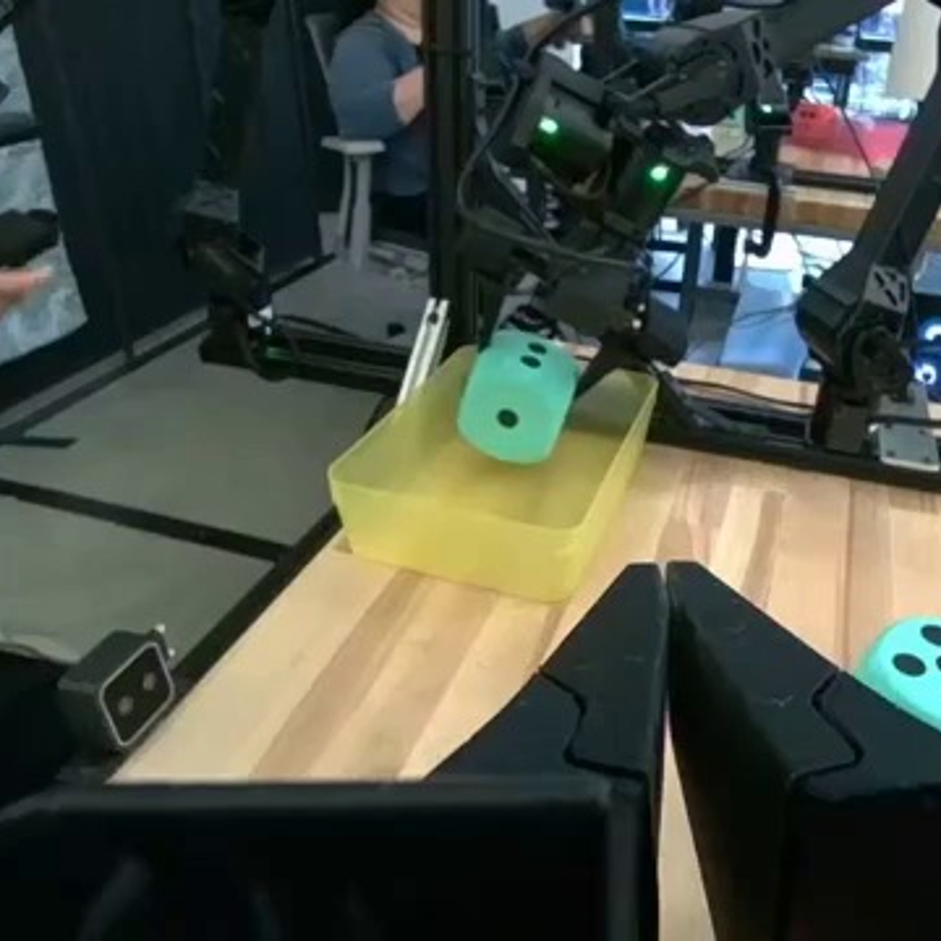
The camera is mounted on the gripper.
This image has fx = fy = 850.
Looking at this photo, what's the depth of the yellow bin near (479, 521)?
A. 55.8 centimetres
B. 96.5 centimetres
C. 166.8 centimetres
A. 55.8 centimetres
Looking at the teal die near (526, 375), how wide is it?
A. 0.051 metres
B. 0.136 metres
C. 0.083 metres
C. 0.083 metres
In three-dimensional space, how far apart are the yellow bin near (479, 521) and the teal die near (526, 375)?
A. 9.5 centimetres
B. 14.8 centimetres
B. 14.8 centimetres
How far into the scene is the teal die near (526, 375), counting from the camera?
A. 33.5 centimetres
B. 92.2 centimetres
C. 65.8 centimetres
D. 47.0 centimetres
C. 65.8 centimetres
